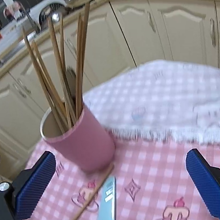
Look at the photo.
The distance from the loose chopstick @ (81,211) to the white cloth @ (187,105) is two hundred sixty-three millimetres.
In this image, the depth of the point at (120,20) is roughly one thousand one hundred twenty-one millimetres.
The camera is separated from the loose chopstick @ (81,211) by two hundred thirty-six millimetres.
